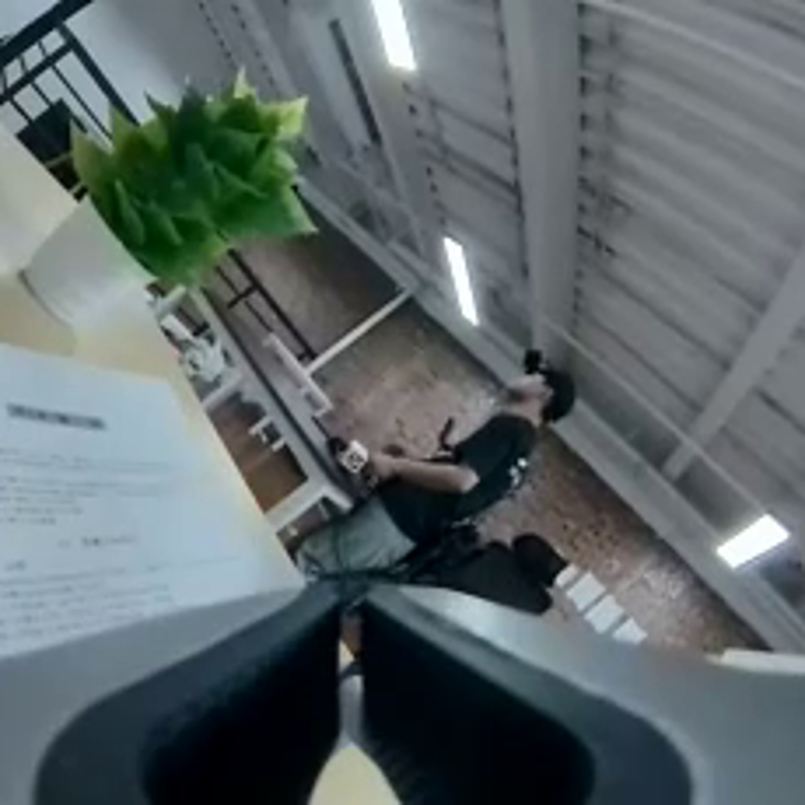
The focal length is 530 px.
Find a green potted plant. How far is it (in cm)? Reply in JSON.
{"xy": [194, 183], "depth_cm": 45.2}
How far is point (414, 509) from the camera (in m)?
1.700
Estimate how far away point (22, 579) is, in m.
0.187
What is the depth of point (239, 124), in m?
0.433
